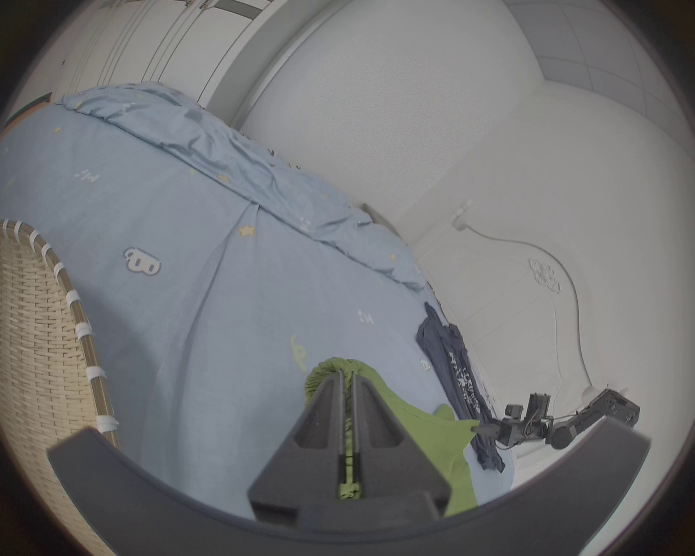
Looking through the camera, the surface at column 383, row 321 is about 460 mm away.
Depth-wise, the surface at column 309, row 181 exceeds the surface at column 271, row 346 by 383 mm.
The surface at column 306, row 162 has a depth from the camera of 1247 mm.
